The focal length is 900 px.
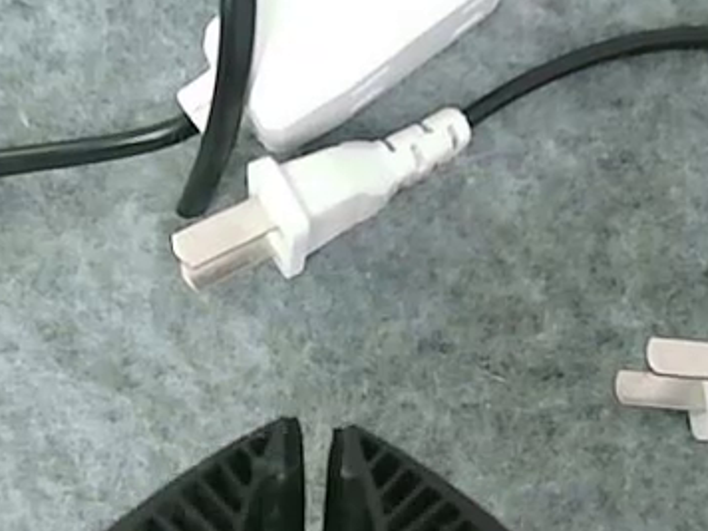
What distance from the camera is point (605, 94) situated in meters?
0.16

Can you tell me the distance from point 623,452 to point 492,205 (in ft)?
0.16

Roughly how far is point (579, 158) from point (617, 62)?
1.8 centimetres

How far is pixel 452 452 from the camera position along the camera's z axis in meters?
0.16

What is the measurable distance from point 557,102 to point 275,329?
64mm

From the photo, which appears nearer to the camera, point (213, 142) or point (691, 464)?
point (213, 142)

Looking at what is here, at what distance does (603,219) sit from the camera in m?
0.16

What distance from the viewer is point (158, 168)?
0.522ft

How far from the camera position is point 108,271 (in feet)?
0.52

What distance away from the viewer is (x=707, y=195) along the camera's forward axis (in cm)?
16.1

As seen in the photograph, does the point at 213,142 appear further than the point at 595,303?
No

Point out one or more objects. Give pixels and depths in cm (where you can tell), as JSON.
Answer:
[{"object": "loose plug", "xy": [299, 205], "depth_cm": 13.8}, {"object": "black cable", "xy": [231, 8]}]

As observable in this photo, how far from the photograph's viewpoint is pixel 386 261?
0.16 metres

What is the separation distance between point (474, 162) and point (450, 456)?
5.2cm

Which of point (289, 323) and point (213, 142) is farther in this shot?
point (289, 323)

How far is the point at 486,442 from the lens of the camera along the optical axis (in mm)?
157

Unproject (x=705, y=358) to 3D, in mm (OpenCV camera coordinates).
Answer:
(56, 15, 145)

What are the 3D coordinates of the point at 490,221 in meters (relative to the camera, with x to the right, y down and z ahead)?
(0.024, -0.008, 0.160)
